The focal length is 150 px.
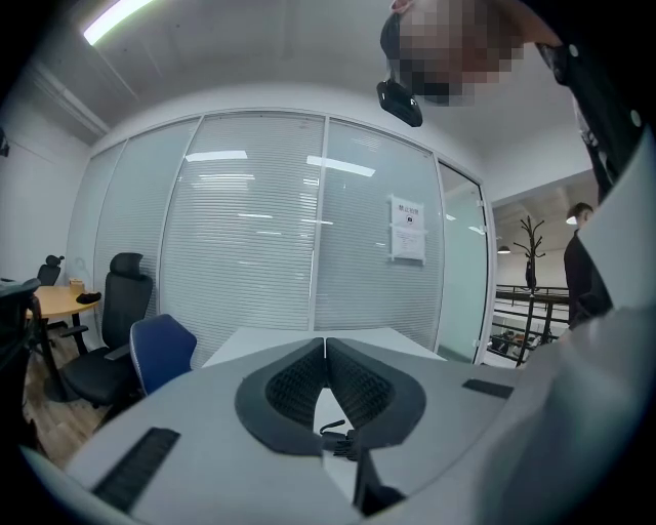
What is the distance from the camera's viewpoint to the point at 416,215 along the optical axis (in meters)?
1.058

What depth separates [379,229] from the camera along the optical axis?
1006 mm

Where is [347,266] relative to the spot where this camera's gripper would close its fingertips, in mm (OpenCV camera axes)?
(139, -33, 851)

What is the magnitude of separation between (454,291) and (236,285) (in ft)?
5.717

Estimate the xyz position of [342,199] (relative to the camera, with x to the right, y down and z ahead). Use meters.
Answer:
(0.119, -0.415, 0.966)

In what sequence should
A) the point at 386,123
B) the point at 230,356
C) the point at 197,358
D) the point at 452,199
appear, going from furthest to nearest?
1. the point at 452,199
2. the point at 386,123
3. the point at 197,358
4. the point at 230,356

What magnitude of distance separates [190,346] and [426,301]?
1.657 meters

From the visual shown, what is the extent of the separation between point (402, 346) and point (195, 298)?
1.229 metres

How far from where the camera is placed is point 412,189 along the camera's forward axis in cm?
107.1

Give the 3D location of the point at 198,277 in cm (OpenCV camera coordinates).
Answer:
(-77.1, 8.9, 79.4)

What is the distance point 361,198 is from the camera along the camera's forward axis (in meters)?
0.989

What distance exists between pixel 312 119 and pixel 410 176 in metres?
0.904

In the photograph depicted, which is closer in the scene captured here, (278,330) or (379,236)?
(278,330)

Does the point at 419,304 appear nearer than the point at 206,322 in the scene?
No

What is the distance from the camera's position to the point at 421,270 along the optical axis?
1.064 m

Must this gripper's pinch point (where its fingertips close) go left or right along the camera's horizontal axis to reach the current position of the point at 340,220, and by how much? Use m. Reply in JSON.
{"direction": "right", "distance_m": 0.095}

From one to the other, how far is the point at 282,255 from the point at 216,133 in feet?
3.559

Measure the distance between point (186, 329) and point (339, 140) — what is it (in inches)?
65.84

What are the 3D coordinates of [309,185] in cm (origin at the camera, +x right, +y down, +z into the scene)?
(-9.9, -49.8, 92.8)

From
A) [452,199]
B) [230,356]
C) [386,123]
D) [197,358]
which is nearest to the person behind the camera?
[230,356]

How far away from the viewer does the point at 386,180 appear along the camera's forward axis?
1.030 metres

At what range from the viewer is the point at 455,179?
3.993 feet

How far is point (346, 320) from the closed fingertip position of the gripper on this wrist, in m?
0.910

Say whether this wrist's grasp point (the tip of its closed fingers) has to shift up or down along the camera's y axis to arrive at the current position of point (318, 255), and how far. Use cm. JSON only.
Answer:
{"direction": "up", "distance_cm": 9.5}

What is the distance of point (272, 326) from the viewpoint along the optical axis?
87.1 cm

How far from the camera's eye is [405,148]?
3.558 ft
